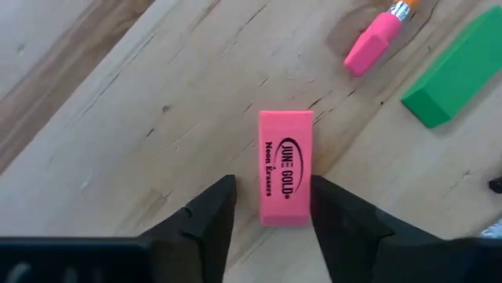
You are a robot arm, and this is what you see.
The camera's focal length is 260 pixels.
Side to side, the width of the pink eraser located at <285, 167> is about 2.0 centimetres.
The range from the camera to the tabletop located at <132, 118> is 10.0 centimetres.
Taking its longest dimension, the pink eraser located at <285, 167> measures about 4.6 centimetres.
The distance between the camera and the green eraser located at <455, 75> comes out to 9.9 centimetres.
